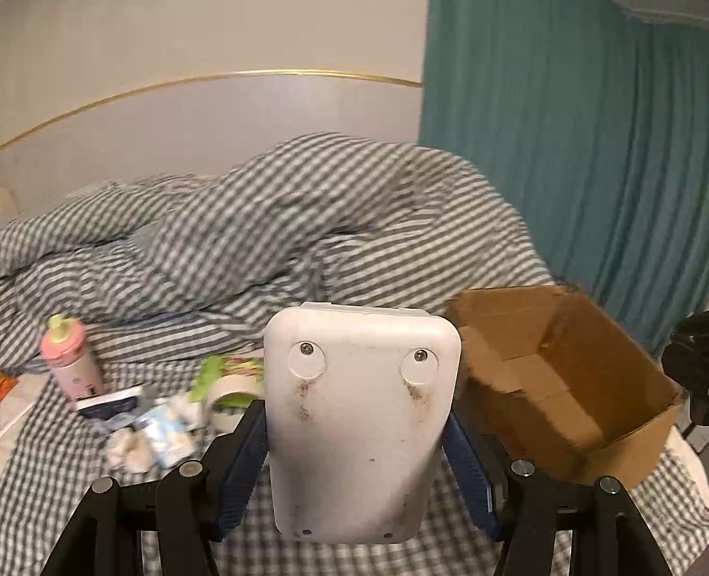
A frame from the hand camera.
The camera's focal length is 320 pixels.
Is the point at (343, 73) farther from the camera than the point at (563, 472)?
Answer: Yes.
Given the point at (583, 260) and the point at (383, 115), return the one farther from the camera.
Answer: The point at (583, 260).
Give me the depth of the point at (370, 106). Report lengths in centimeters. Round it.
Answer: Approx. 118 cm.
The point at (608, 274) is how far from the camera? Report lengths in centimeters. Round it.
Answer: Approx. 186 cm.
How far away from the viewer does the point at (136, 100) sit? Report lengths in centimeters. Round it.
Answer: Approx. 92 cm.
